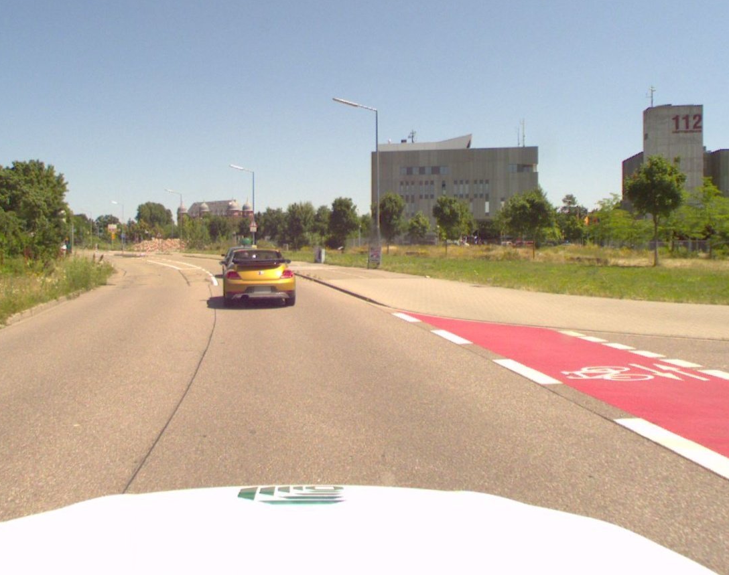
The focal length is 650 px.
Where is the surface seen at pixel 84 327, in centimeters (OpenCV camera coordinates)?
(-553, 78, 1222)

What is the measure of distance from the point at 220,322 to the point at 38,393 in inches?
247

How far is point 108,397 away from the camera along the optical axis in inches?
258

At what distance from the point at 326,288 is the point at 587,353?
13582mm

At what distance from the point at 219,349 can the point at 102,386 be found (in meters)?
2.76

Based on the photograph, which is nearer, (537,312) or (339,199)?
(537,312)

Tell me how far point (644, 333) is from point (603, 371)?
3.60m

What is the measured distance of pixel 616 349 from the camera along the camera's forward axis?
9.61 metres

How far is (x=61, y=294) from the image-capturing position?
18.0 meters

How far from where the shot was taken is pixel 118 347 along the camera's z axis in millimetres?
9812

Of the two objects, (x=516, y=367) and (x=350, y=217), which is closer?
(x=516, y=367)

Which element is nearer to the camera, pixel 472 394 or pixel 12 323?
pixel 472 394

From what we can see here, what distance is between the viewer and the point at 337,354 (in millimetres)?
9210

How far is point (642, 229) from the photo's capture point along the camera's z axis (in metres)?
75.7

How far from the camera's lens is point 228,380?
24.4 ft

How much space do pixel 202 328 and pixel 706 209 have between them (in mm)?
50206

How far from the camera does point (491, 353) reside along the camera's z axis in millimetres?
9413

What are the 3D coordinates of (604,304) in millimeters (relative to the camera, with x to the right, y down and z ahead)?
(5225, 321, 15420)

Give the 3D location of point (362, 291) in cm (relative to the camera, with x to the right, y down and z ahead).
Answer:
(-18, 8, 1968)

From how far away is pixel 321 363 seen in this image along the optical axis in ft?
28.0

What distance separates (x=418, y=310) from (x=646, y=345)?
5869 mm

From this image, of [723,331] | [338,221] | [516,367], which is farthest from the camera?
[338,221]

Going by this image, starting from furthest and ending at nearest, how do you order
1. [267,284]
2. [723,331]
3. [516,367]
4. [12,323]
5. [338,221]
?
1. [338,221]
2. [267,284]
3. [12,323]
4. [723,331]
5. [516,367]
